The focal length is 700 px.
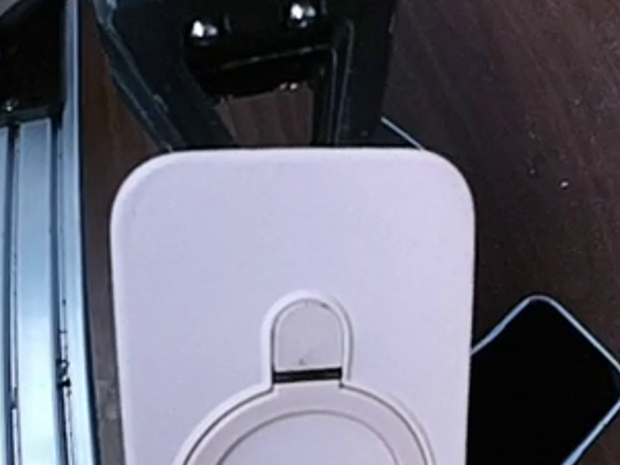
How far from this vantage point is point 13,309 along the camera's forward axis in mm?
362

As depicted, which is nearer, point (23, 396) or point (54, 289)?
point (23, 396)

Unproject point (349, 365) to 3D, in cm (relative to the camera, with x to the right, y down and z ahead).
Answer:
(0.8, 2.7, 14.1)

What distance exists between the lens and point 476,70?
0.46 metres

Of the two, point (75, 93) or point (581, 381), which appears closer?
point (581, 381)

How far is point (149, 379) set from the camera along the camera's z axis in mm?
132

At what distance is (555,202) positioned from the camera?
15.85 inches

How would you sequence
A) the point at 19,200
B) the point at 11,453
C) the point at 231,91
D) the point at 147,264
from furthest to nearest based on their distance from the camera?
the point at 19,200 → the point at 11,453 → the point at 231,91 → the point at 147,264

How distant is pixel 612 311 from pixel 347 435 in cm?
27.7

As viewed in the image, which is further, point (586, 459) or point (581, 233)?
point (581, 233)

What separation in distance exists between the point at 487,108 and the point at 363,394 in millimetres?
335

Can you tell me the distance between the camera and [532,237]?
39.0 cm

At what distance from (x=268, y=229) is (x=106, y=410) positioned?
23.8 cm

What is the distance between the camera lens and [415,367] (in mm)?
145

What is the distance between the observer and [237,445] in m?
0.14

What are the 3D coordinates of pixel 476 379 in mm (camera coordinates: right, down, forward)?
(83, 72, 335)

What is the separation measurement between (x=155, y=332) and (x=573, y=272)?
0.31 metres

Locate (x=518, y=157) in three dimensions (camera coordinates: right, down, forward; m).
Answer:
(0.129, -0.047, 0.419)

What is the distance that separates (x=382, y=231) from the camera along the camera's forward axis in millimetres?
142

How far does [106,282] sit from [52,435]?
8.9cm

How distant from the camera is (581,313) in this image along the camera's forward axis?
36.7 cm

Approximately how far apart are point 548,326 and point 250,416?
0.831ft

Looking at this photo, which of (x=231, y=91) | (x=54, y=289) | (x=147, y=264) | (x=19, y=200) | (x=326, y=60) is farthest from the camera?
(x=19, y=200)
